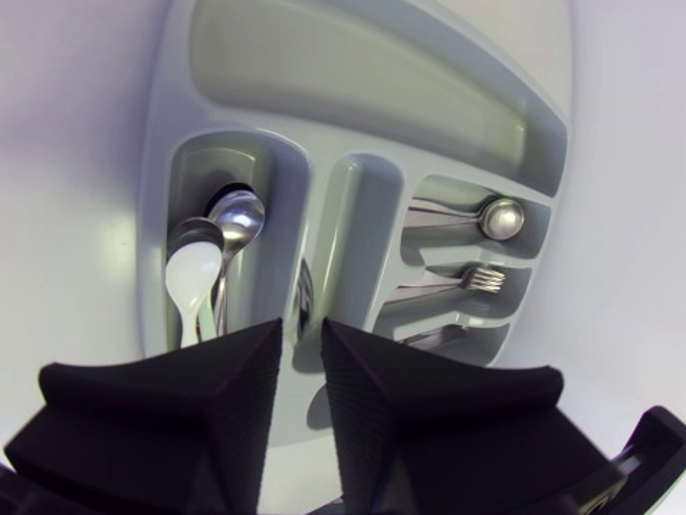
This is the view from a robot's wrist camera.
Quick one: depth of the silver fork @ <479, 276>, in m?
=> I'd say 0.321 meters.
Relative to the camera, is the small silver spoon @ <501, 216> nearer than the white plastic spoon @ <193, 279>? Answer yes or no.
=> No
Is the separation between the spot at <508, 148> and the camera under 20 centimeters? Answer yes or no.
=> No
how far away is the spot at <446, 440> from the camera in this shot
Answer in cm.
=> Depth: 4.0 centimeters.
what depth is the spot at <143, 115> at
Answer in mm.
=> It's 113 millimeters away.
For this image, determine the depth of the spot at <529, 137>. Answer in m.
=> Looks like 0.294 meters.
